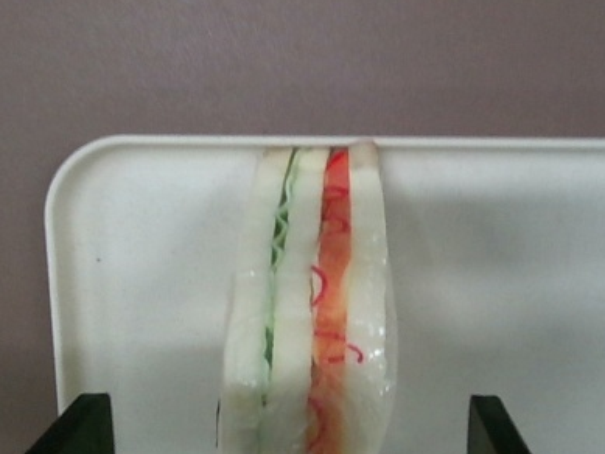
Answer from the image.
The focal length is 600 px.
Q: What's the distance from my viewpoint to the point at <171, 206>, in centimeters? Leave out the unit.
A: 25
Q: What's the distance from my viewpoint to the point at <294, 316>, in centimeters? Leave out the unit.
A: 19
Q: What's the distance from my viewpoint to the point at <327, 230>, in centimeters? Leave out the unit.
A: 21
